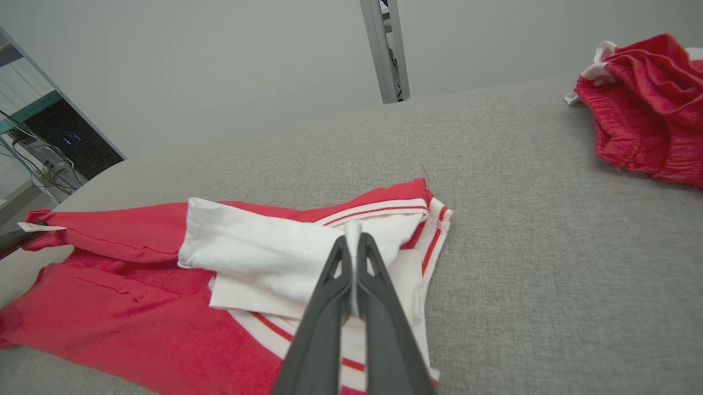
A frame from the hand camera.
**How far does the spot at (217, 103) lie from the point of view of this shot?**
733 mm

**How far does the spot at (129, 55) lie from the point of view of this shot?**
664 mm

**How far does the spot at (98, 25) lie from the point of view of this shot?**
619 mm

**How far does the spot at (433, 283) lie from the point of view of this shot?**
163 mm

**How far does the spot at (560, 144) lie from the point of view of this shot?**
214 mm

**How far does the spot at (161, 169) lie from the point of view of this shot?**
429 mm

